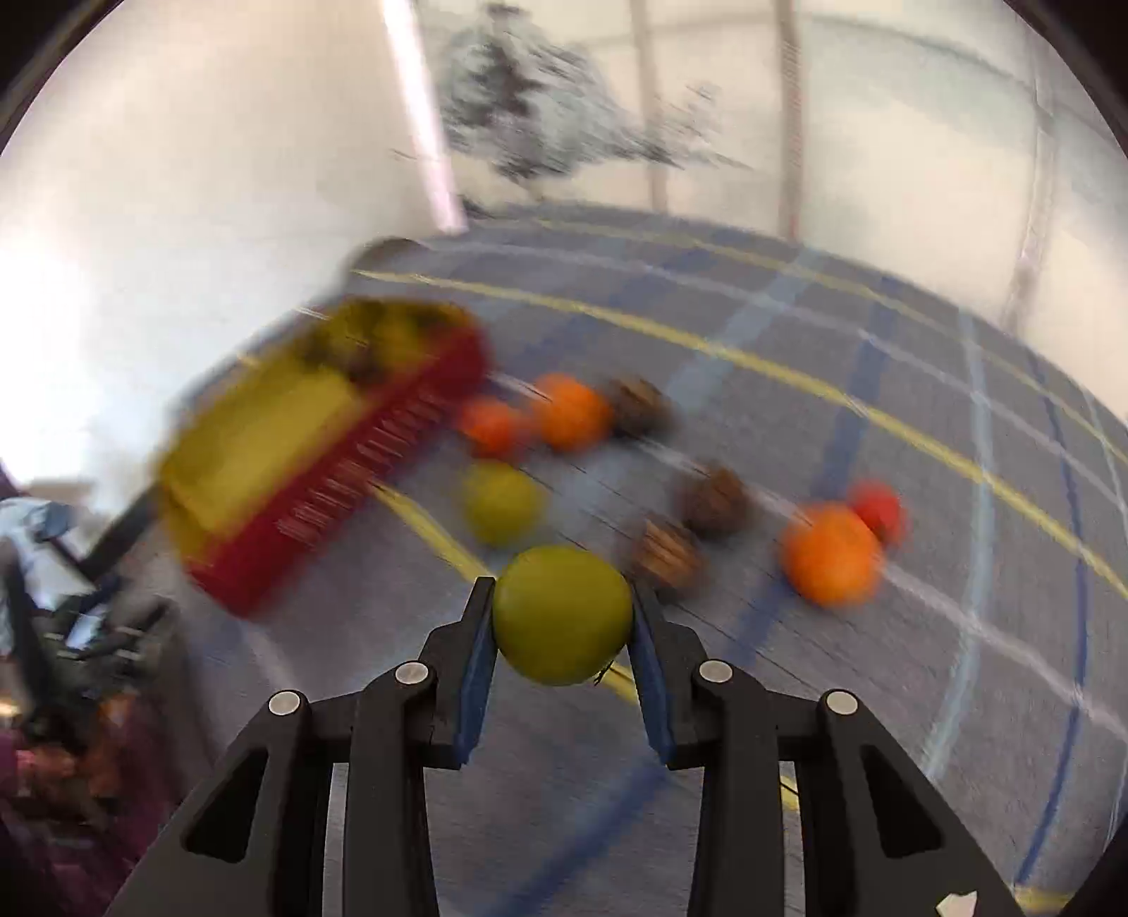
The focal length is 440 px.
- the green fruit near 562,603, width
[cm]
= 3.3
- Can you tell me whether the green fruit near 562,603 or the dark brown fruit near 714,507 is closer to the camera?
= green fruit
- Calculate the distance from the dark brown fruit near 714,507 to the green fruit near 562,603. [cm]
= 10.3
